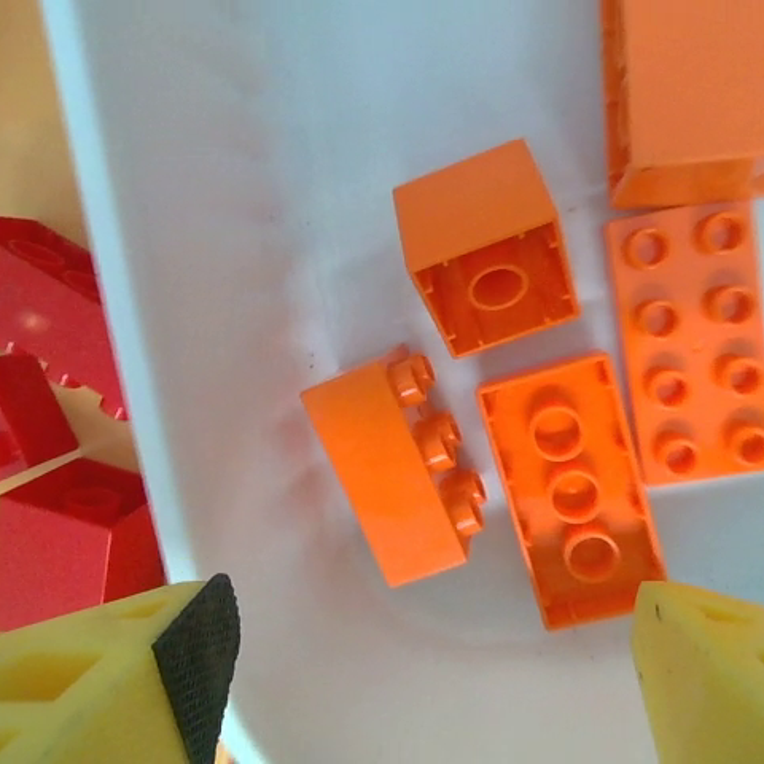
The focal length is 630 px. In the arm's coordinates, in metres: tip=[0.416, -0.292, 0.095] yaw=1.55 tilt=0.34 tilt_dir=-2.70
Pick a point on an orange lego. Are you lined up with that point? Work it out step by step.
Orange lego: at (487, 269)
Going straight down, the gripper lands at: (459, 518)
Gap right in the image ≈ 0.005 m
Gap up in the image ≈ 0.052 m
Image right, in the arm's axes = (cos(yaw), sin(yaw)) = (cos(1.55), sin(1.55)) = (0.021, 1.000)
Image up, in the arm's axes = (-sin(yaw), cos(yaw)) = (-1.000, 0.021)
Move = gap right × image right + gap up × image up = 0.005 × (0.021, 1.000) + 0.052 × (-1.000, 0.021) = (-0.052, 0.006) m
Goal = tip + move = (0.416, -0.292) + (-0.052, 0.006) = (0.364, -0.286) m
Length of the move = √((-0.052)² + 0.006²) = 0.052 m
Lined up (within 0.02 m)? 0.052 ≥ 0.02, so no
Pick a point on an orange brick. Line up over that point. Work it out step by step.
Orange brick: at (686, 261)
Going straight down, the gripper lands at: (459, 518)
Gap right in the image ≈ 0.048 m
Gap up in the image ≈ 0.054 m
Image right, in the arm's axes = (cos(yaw), sin(yaw)) = (cos(1.55), sin(1.55)) = (0.021, 1.000)
Image up, in the arm's axes = (-sin(yaw), cos(yaw)) = (-1.000, 0.021)
Move = gap right × image right + gap up × image up = 0.048 × (0.021, 1.000) + 0.054 × (-1.000, 0.021) = (-0.053, 0.049) m
Goal = tip + move = (0.416, -0.292) + (-0.053, 0.049) = (0.363, -0.243) m
Length of the move = √((-0.053)² + 0.049²) = 0.072 m
Lined up before the move (within 0.02 m)? 0.072 ≥ 0.02, so no
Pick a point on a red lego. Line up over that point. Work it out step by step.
Red lego: at (7, 274)
Going straight down, the gripper lands at: (459, 518)
Gap right in the image ≈ -0.103 m
Gap up in the image ≈ 0.053 m
Image right, in the arm's axes = (cos(yaw), sin(yaw)) = (cos(1.55), sin(1.55)) = (0.021, 1.000)
Image up, in the arm's axes = (-sin(yaw), cos(yaw)) = (-1.000, 0.021)
Move = gap right × image right + gap up × image up = -0.103 × (0.021, 1.000) + 0.053 × (-1.000, 0.021) = (-0.055, -0.102) m
Goal = tip + move = (0.416, -0.292) + (-0.055, -0.102) = (0.361, -0.394) m
Length of the move = √((-0.055)² + (-0.102)²) = 0.116 m
Lined up before the move (within 0.02 m)? 0.116 ≥ 0.02, so no
